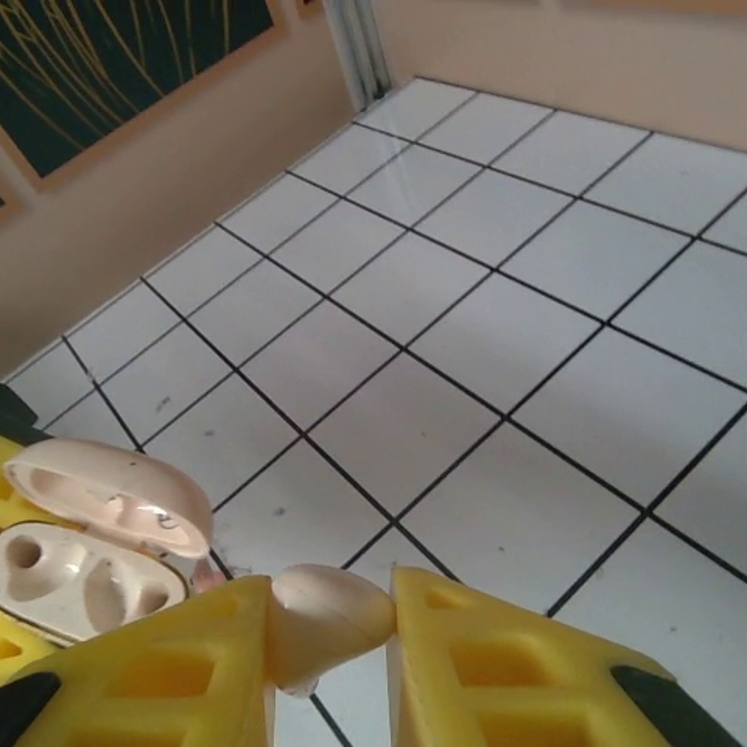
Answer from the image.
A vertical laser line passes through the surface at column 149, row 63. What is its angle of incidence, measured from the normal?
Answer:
88°
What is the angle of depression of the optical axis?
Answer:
48°
